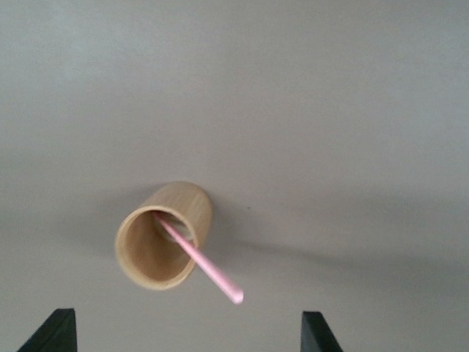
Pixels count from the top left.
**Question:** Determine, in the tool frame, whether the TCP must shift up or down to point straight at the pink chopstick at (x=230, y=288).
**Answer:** For pointing at the pink chopstick at (x=230, y=288), the required vertical shift in the gripper's frame is down.

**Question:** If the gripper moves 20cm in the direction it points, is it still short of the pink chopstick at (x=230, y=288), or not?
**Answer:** no

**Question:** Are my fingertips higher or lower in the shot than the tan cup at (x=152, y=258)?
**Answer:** The fingertips are lower in the shot.

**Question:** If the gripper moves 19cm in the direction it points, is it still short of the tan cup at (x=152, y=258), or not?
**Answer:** yes

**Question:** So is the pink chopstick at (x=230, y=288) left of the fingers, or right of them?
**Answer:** To reach the pink chopstick at (x=230, y=288), the hand has to go right.

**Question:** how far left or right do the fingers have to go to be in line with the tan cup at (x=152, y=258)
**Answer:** To line the gripper up with the tan cup at (x=152, y=258), it needs to move 5.8cm to the left.

